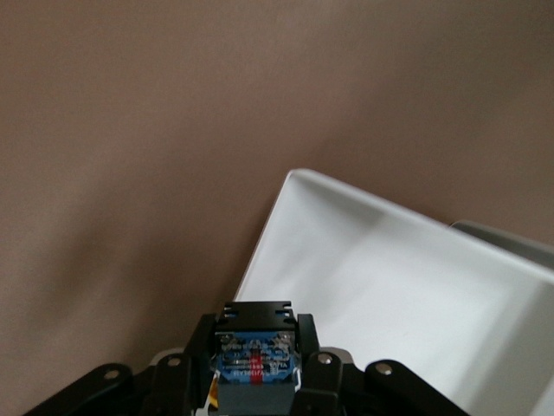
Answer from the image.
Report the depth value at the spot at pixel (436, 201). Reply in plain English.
The range from the camera to the spot at pixel (436, 201) is 12.8 inches.
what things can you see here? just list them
white container, black gripper, brown surface, grey edge
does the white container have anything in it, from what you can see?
the part of it that's in view looks empty.
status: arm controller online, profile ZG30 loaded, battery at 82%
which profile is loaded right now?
the loaded profile is ZG30.
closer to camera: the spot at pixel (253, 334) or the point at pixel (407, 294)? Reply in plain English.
Between the spot at pixel (253, 334) and the point at pixel (407, 294), the lens is nearest to the spot at pixel (253, 334).
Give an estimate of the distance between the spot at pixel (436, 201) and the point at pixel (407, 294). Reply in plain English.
The actual distance between the spot at pixel (436, 201) and the point at pixel (407, 294) is close to 4.6 inches.
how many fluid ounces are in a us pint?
16 fluid ounces
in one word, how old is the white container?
unknown
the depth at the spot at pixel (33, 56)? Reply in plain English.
The spot at pixel (33, 56) appears at a camera distance of 10.5 inches.
